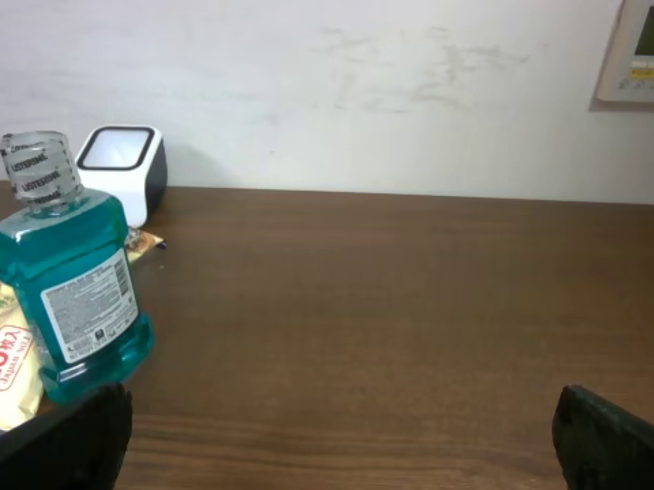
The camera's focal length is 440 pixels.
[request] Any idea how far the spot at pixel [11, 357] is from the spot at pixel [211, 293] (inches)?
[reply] About 6.5 inches.
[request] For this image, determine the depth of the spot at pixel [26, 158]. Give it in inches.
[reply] About 9.2 inches.
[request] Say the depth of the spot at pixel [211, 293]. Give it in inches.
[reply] About 16.5 inches.
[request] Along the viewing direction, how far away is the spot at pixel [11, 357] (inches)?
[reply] About 11.3 inches.
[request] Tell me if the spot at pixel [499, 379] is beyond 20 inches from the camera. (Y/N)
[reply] N.
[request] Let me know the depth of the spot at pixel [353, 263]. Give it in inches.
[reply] About 18.5 inches.
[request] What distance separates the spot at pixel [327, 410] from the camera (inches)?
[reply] About 11.9 inches.
